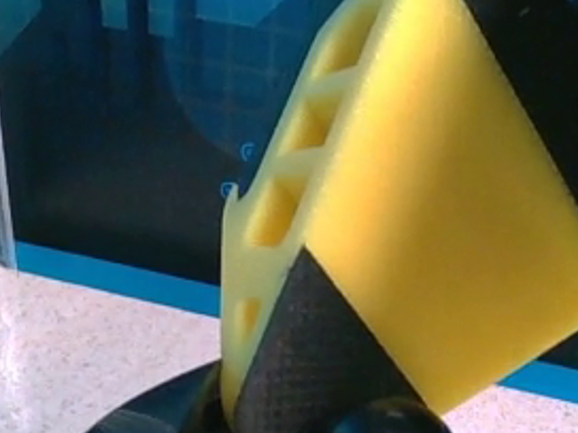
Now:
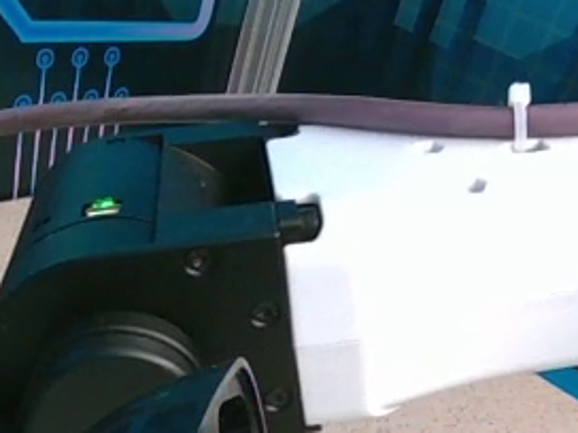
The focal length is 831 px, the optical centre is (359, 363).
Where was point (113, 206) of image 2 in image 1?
out of view
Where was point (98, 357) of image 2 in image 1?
out of view
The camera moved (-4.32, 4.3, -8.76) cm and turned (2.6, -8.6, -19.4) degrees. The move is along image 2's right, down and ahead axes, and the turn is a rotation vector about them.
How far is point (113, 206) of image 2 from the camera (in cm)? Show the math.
In image 1: out of view, so can't triangulate
Depth by eye ≈ 17.1 cm
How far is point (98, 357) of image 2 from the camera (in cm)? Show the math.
In image 1: out of view, so can't triangulate
Depth by eye ≈ 15.2 cm
